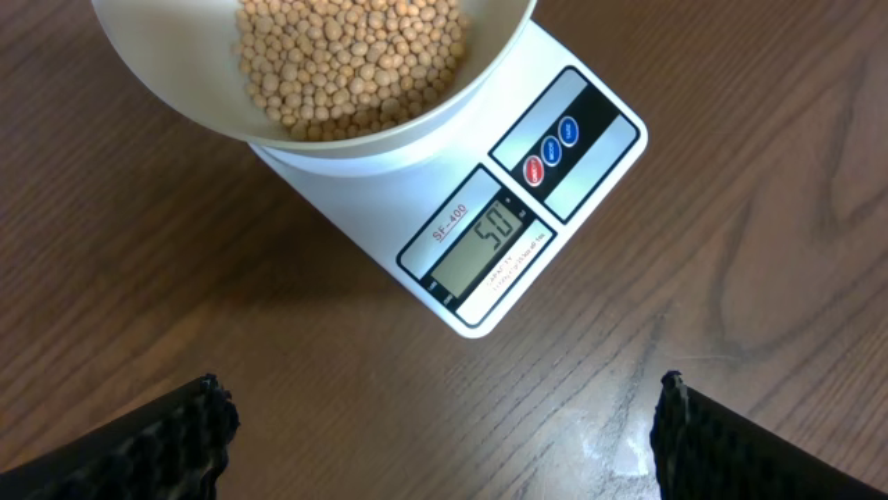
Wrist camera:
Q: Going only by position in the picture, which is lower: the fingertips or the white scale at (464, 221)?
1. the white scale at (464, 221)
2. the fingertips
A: 2.
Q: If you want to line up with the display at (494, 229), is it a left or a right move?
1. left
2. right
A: 2.
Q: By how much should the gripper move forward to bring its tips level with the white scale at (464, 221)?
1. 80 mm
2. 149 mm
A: 2.
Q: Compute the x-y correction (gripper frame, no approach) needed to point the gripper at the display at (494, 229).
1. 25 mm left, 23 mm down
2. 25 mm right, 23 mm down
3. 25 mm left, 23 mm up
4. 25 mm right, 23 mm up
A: 2.
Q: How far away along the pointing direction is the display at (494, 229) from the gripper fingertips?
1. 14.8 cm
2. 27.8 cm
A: 1.
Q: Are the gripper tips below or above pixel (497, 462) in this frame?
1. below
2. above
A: 2.
